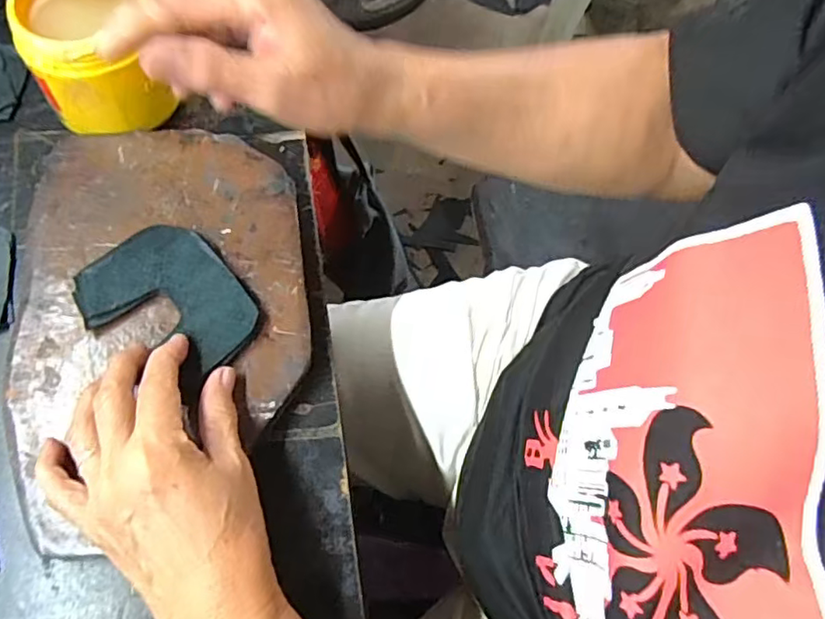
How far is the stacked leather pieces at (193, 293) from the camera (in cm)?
34.6
